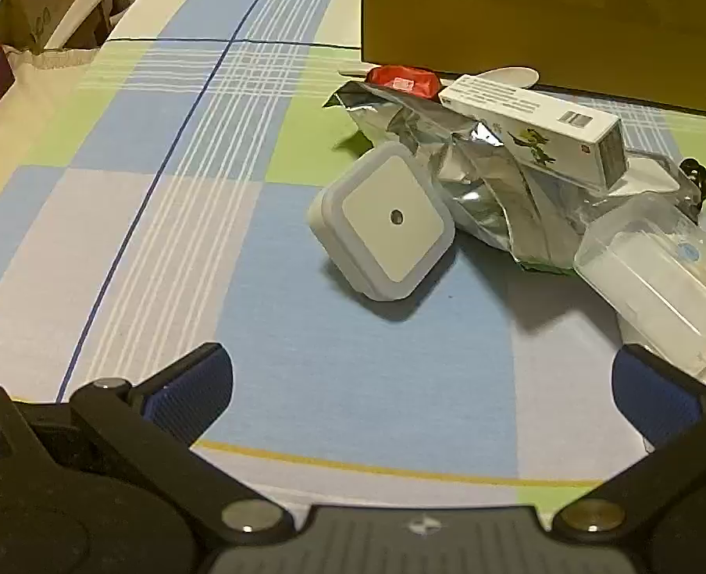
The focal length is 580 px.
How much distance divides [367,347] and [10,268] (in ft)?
0.73

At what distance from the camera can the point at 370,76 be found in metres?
0.38

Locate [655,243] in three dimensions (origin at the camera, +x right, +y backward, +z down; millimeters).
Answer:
(161, -282, -20)

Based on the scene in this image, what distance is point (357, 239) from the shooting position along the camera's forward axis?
27.2 centimetres

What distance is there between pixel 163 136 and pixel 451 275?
22.6 cm

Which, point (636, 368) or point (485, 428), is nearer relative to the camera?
point (636, 368)

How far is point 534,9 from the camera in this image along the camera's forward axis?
0.37 m

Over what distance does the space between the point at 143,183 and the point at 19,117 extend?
70.0cm

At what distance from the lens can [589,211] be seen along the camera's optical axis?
0.29 metres

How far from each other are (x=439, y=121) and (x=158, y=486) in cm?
26.2

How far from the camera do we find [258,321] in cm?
29.6

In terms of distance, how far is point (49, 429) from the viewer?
0.284 ft

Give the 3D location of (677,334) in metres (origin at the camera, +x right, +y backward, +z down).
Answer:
(0.153, -0.248, 0.027)

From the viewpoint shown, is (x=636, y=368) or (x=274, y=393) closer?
(x=636, y=368)

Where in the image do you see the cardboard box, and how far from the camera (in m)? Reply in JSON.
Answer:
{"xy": [569, 13], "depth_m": 0.362}

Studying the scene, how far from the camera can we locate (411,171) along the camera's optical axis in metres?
0.29

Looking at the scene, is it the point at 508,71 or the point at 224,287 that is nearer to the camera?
the point at 224,287

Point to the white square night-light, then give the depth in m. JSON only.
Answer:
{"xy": [386, 220], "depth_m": 0.280}

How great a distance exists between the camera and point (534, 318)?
0.962ft
